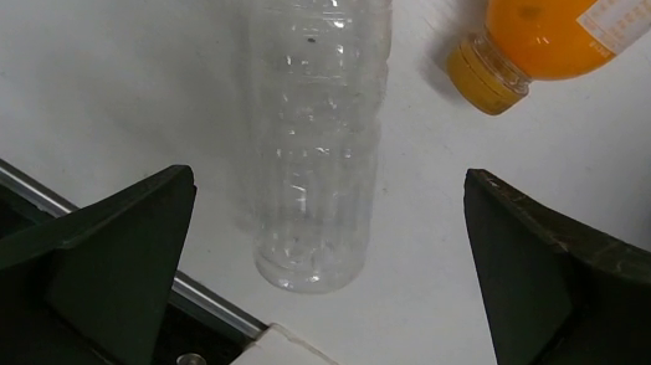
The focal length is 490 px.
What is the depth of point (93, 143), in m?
0.28
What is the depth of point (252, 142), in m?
0.28
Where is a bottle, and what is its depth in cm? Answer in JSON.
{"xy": [321, 19], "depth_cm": 25.0}
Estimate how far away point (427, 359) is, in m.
0.36
